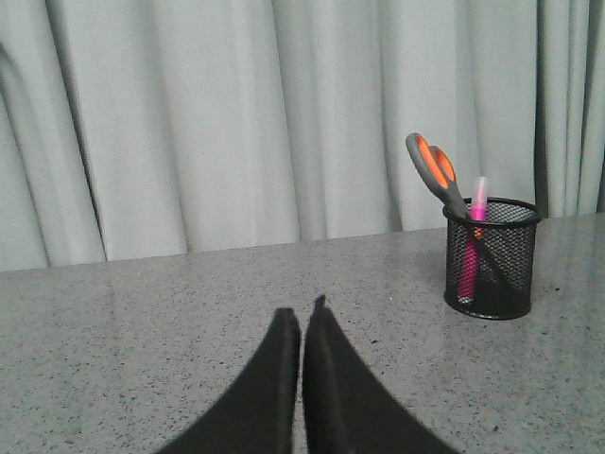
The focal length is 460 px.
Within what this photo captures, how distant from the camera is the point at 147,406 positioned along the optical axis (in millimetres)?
351

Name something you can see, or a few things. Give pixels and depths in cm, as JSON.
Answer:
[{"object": "scissors", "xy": [434, 172], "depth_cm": 45.3}, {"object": "pen", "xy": [479, 207], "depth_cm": 47.0}]

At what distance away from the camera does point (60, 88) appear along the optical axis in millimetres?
569

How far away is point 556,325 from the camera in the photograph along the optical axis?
42.6 centimetres

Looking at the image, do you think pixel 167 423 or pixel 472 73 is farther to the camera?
pixel 472 73

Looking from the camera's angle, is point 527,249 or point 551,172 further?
point 551,172

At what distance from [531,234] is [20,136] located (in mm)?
591

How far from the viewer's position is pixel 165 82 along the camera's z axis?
0.62 m

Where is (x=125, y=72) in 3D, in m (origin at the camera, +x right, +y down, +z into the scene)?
(-0.216, -0.165, 0.571)

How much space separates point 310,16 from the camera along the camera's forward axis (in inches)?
24.16

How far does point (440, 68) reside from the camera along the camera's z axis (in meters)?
0.63

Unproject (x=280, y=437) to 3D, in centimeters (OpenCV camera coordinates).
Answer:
(-0.3, 3.1, 6.3)

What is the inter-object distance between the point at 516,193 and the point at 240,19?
495mm

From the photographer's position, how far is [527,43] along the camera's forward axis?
67.4 centimetres

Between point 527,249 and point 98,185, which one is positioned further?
point 98,185

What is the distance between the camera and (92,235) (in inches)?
24.53

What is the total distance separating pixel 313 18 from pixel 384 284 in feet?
1.16

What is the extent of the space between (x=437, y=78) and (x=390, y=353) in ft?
1.29
